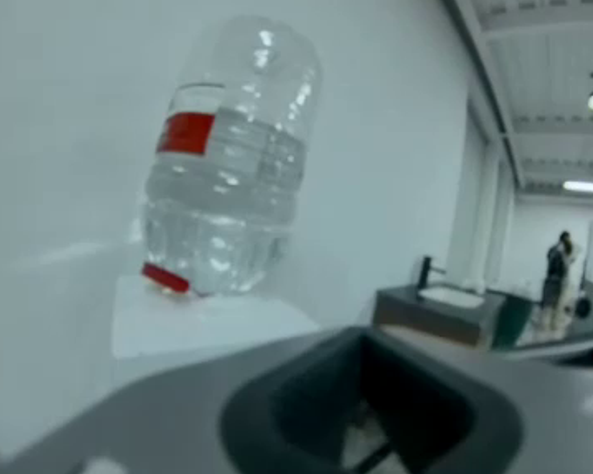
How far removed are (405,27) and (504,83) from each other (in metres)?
2.199

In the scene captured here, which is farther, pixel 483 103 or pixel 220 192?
pixel 483 103

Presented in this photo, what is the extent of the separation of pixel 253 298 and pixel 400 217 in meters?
0.934

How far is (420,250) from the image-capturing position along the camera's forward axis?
1362 millimetres

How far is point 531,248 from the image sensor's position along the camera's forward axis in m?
3.826

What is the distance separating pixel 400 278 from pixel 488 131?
116.91 inches

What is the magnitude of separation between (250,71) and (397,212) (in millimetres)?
1003

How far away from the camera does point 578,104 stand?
5.022 feet

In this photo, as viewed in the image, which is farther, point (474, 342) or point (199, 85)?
point (474, 342)

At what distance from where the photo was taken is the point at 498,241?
3498 mm

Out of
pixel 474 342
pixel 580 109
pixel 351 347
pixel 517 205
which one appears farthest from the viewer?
pixel 517 205

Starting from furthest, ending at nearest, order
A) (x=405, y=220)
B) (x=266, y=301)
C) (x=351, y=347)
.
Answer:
(x=405, y=220) → (x=266, y=301) → (x=351, y=347)

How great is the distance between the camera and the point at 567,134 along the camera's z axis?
1929 millimetres

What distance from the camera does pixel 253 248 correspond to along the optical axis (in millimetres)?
380

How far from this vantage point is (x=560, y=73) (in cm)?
131.5

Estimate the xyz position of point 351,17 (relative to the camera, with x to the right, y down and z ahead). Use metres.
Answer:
(0.169, -0.874, 0.755)

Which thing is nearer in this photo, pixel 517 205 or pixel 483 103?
pixel 483 103

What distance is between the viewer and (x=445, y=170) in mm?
1453

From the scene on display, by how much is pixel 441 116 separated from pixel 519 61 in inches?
64.20

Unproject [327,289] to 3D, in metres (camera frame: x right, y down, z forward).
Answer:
(0.112, 0.198, 0.923)

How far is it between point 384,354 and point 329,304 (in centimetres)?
87.7

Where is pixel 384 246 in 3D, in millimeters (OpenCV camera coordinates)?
(401, 52, 1108)

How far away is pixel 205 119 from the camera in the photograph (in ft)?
1.018
